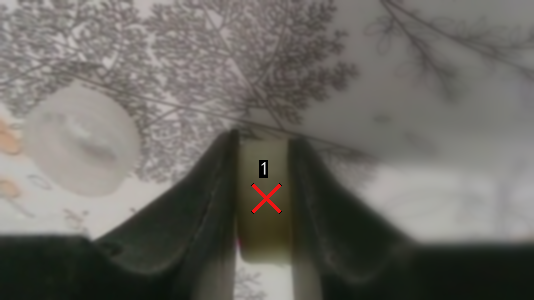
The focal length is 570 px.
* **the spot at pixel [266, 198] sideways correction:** 1 millimeter right.
